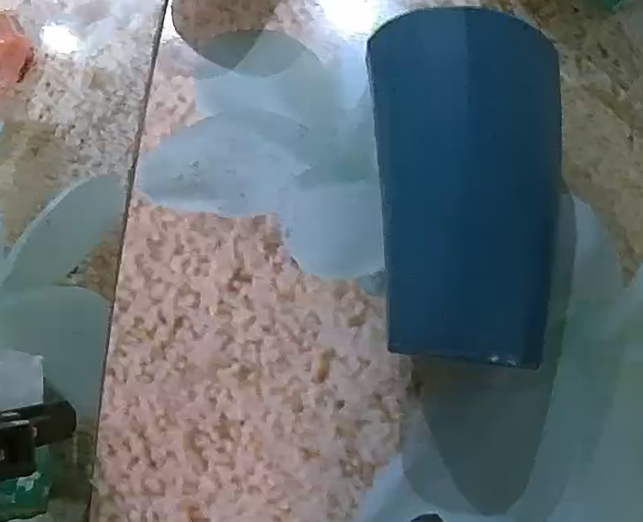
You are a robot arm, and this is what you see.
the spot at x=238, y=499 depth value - 20cm
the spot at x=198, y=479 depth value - 21cm
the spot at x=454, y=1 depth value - 24cm
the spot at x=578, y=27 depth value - 23cm
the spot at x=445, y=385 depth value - 20cm
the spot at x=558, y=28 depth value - 23cm
